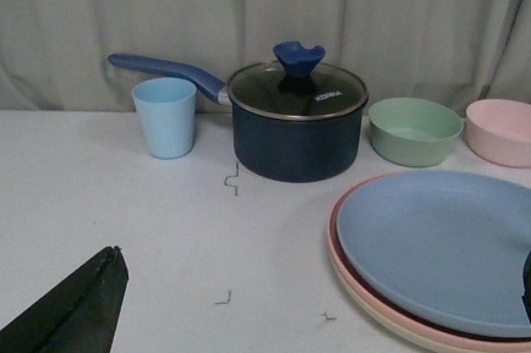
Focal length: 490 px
**What's the left-right separation from the fingertips to the dark pinkish plate @ <338, 247>?
a) 0.053 m right
b) 0.053 m left**
a

**How far away along the pointing direction is the dark pinkish plate @ <338, 247> from the gripper fingertips?
a) 0.490 m
b) 0.136 m
c) 0.930 m
d) 0.258 m**
d

